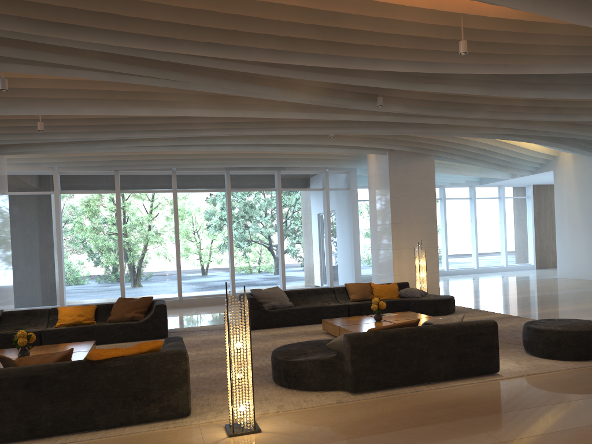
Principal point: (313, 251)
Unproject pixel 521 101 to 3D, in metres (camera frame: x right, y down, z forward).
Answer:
(3.55, -2.57, 8.78)

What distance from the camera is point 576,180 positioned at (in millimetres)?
15828

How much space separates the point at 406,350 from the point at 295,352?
117cm

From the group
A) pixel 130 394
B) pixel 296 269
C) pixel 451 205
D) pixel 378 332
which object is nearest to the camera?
pixel 130 394

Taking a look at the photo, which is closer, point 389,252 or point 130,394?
point 130,394

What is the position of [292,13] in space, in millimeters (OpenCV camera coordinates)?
(-214, -2438, 5251)

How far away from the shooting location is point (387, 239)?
1253 cm

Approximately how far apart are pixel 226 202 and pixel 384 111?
21.9ft

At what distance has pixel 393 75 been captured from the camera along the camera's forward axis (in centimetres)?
683

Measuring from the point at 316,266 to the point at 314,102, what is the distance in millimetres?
7479

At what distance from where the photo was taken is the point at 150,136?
9.05 m

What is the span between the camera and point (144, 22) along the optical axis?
500 centimetres

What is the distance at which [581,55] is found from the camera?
256 inches

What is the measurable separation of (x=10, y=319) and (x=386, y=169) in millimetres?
8396

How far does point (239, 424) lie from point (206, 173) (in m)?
10.2

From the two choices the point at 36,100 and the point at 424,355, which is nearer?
the point at 424,355

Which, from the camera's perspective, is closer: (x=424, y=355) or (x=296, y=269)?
(x=424, y=355)

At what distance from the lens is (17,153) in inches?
399

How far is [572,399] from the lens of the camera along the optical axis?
4495mm

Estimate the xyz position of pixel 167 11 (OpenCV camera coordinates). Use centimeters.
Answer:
(-140, -230, 493)

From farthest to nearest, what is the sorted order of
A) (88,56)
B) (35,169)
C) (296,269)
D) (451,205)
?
(451,205) → (296,269) → (35,169) → (88,56)

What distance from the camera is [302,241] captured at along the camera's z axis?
47.1 feet

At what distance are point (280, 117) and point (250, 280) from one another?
6.54 meters
